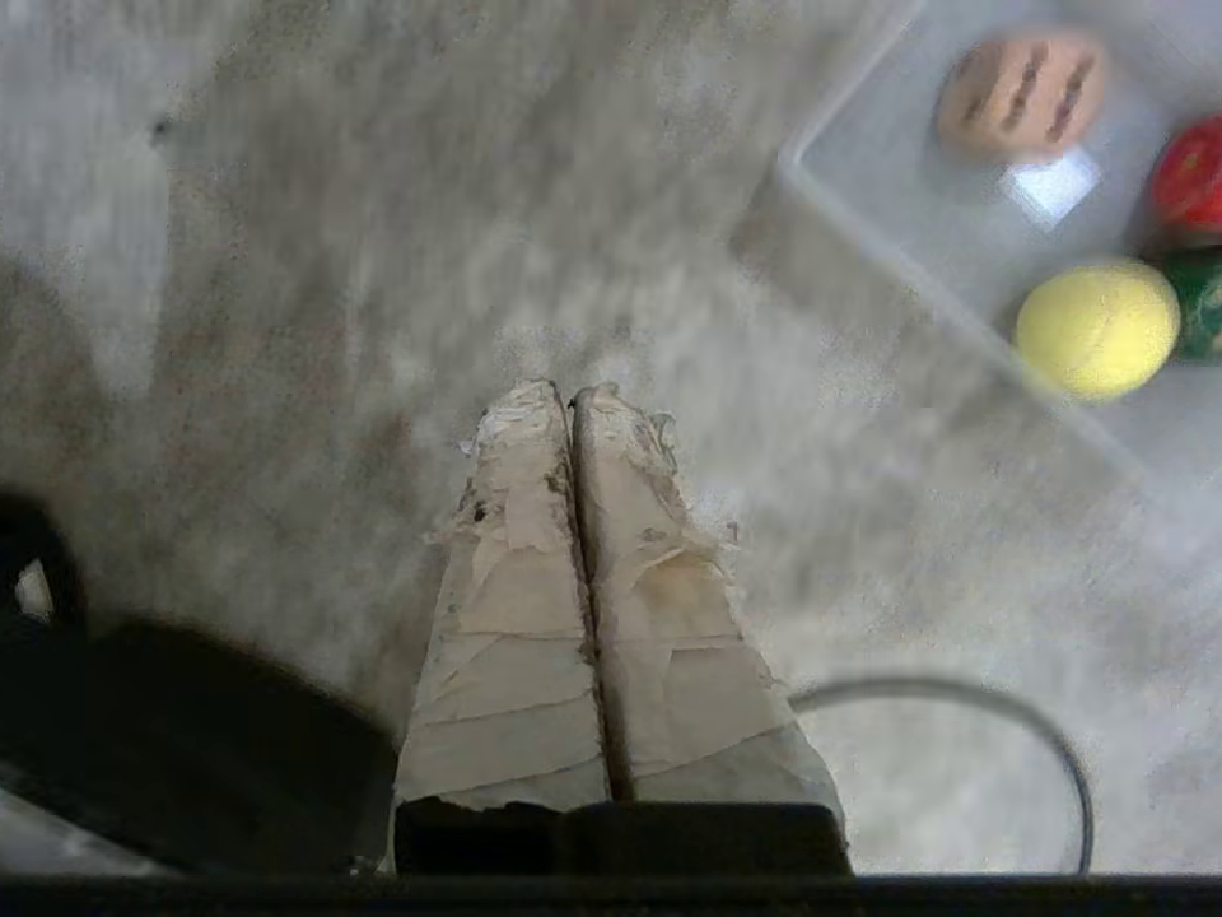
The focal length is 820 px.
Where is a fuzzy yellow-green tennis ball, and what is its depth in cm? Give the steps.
Position in the image: (1095, 333)
Edge pixels: (1052, 278), (1150, 376)
Span in pixels = sqrt((1150 - 1052)^2 + (376 - 278)^2) = 139 px
Physical span: about 6.5 cm
Distance = focal length * physical span / span in pixels = 820 * 6.5 / 139 = 38.3 cm
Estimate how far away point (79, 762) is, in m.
0.29
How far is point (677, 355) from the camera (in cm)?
44.8
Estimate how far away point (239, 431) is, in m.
0.47
